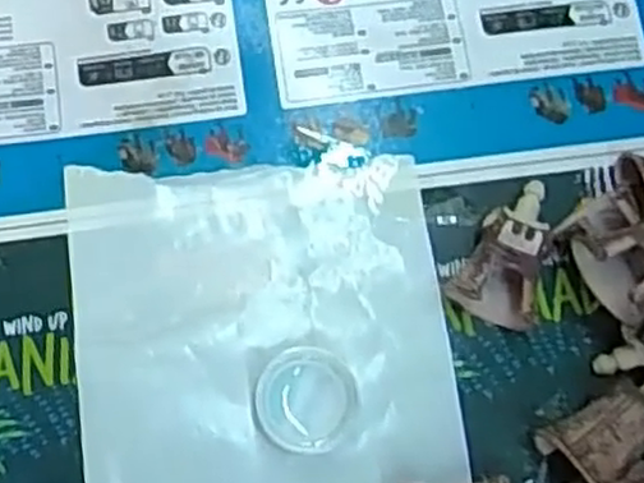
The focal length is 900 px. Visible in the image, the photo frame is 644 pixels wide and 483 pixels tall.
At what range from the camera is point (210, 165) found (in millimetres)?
314

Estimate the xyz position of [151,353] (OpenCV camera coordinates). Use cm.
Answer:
(-5.5, 3.6, 29.2)

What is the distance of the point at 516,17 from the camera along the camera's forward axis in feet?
1.096

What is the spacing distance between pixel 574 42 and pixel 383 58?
0.069m

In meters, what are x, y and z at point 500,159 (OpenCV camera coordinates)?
(0.062, -0.029, 0.322)

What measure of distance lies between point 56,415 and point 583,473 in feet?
0.541

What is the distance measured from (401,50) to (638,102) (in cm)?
8.6

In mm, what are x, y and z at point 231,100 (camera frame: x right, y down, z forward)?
(-32, -50, 320)

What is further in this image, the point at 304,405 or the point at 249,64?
the point at 249,64

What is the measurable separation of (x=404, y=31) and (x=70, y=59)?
12.1cm

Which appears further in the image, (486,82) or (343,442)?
(486,82)

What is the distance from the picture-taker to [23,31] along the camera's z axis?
12.55 inches

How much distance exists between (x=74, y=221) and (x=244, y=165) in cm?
6.2

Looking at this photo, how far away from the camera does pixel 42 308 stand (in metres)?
0.299

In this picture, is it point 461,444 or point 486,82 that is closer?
point 461,444

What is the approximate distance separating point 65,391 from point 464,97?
171 mm

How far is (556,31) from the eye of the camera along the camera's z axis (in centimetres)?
33.3

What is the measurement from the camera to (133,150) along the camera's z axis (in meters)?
0.313

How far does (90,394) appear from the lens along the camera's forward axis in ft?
0.941

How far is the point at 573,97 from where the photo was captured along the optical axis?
32.9cm

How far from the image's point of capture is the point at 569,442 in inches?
11.24
